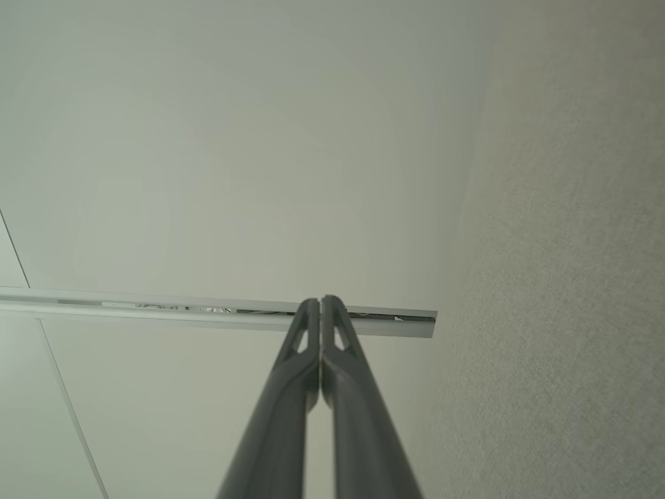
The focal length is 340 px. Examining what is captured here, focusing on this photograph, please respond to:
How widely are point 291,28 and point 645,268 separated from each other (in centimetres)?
64.6

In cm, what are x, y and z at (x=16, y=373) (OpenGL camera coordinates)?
(-84.0, -32.9, -82.9)

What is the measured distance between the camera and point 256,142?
0.681 meters

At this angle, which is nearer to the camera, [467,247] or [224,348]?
[467,247]

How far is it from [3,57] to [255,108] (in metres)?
0.519

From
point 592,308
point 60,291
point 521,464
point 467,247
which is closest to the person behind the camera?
point 592,308

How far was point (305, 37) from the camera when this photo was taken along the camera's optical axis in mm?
624

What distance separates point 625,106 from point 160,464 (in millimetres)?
1216

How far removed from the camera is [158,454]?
3.015 feet

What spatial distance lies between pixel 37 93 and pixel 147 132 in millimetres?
238

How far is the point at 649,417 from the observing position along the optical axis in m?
0.149

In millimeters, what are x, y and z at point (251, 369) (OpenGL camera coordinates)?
(-205, -299, -827)

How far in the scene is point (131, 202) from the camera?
0.725m

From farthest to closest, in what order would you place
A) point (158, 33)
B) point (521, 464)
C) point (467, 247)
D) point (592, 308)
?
point (158, 33), point (467, 247), point (521, 464), point (592, 308)

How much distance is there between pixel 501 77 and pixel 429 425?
0.403 meters

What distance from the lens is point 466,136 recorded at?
0.666 meters

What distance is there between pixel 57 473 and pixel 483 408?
4.110 feet

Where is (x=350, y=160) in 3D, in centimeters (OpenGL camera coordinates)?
(3.5, 17.5, -68.7)

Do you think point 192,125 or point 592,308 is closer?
point 592,308

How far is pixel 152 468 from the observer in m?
0.921

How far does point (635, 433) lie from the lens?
0.154m

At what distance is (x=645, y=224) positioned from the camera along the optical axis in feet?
0.549

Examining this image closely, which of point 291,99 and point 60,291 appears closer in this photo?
point 291,99
